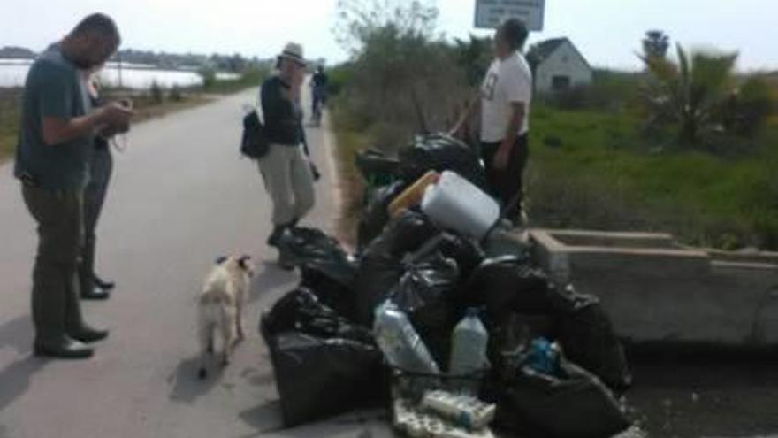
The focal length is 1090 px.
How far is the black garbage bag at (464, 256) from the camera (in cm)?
678.9
